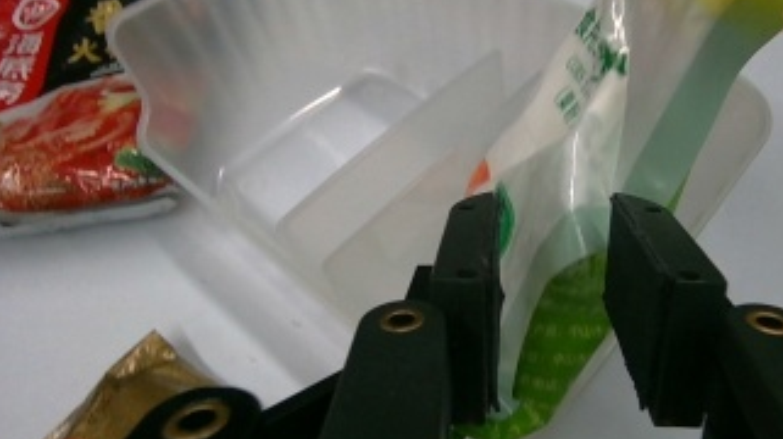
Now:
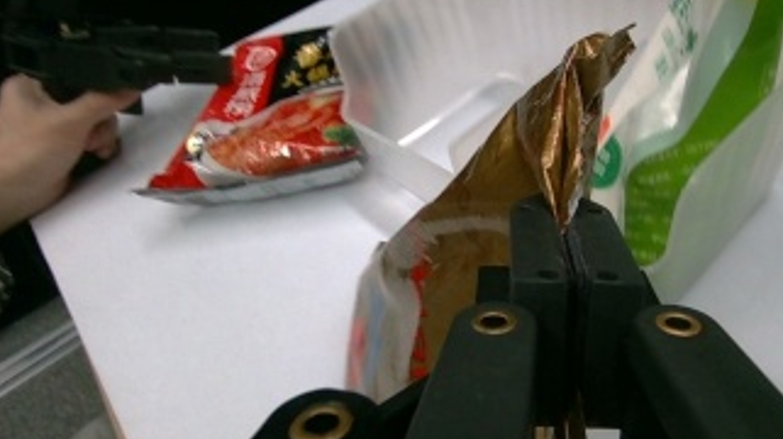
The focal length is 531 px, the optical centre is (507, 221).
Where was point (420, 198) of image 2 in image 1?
[259, 248]
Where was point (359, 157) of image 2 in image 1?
[171, 193]
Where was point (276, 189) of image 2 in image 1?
[55, 225]
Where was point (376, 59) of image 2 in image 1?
[190, 58]
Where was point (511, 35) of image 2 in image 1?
[380, 24]
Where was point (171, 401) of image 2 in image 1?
out of view
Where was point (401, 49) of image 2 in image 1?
[227, 43]
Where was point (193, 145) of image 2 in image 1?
out of view
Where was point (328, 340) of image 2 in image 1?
out of view
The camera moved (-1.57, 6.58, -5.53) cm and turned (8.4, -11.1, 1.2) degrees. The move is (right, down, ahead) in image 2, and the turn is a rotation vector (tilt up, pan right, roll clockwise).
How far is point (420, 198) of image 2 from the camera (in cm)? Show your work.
Match in image 1: (259, 248)
Lens distortion: small
Without the rotation = (259, 248) rotated by (-8.4, 11.1, -1.2) degrees = (373, 327)
Shift in y = 327 - 198 = 129 px
Pixels from centre = 327 - 221 = 106 px
Depth = (focal length * move down - pixels from centre * move ahead) / shift = (531 * 6.58 - 106 * (-5.53)) / 129 = (3493.98 - (-586.18)) / 129 = 4080.16 / 129 = 31.6 cm
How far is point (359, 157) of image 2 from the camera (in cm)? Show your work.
Match in image 1: (171, 193)
Lens distortion: small
Without the rotation = (171, 193) rotated by (-8.4, 11.1, -1.2) degrees = (300, 276)
Shift in y = 276 - 157 = 119 px
Pixels from centre = 276 - 221 = 55 px
Depth = (focal length * move down - pixels from centre * move ahead) / shift = (531 * 6.58 - 55 * (-5.53)) / 119 = (3493.98 - (-304.15)) / 119 = 3798.13 / 119 = 31.9 cm
